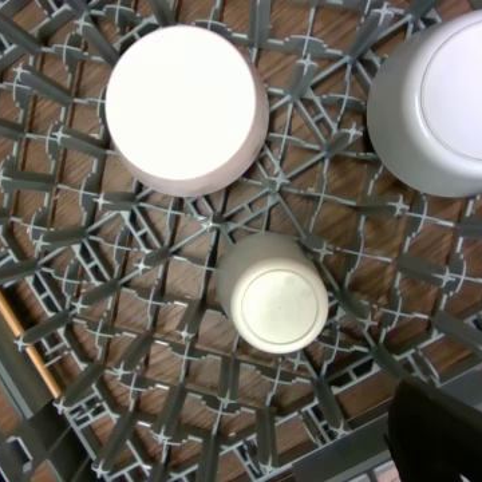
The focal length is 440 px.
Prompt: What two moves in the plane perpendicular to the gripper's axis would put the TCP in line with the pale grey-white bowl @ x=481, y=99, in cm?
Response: It's 17.1 centimetres right and 4.2 centimetres up.

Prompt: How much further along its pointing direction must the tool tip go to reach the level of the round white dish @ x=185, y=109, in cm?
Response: 21.5 centimetres.

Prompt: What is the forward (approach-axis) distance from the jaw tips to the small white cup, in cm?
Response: Around 14.4 centimetres to go.

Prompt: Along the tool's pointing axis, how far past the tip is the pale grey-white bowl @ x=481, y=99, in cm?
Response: 18.6 centimetres forward.

